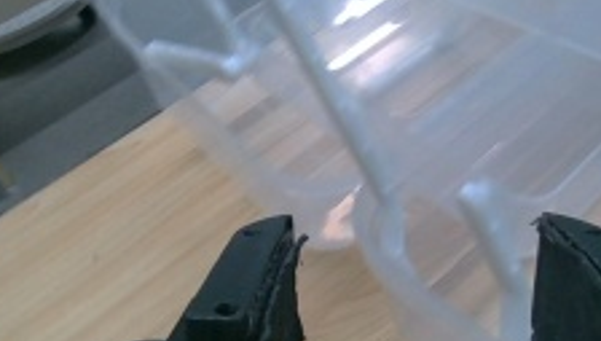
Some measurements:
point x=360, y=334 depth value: 29.9 cm
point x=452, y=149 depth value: 37.3 cm
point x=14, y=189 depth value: 141.4 cm
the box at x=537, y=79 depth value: 39.9 cm
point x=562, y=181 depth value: 33.5 cm
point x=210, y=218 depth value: 38.2 cm
